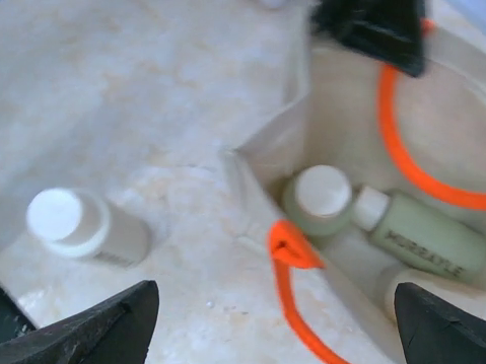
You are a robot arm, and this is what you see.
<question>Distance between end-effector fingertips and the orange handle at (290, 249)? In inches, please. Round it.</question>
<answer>4 in.</answer>
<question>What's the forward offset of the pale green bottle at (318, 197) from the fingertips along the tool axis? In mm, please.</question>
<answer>165 mm.</answer>
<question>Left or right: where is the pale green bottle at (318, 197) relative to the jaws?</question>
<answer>Right.</answer>
